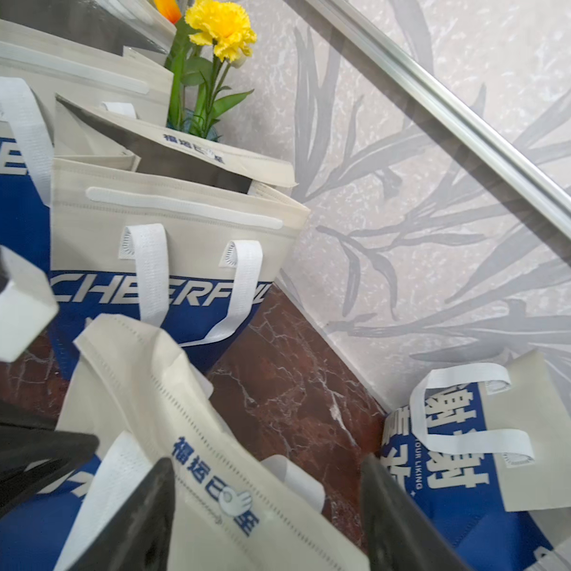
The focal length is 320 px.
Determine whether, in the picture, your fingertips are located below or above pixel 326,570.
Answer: above
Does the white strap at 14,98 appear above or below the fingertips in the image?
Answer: above
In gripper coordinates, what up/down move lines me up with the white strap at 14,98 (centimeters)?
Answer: 10 cm up
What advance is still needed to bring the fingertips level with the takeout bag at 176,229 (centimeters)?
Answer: 18 cm
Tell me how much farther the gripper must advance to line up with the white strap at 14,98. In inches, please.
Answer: 9 in
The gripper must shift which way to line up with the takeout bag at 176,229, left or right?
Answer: left
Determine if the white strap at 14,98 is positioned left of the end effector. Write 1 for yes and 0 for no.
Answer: 1
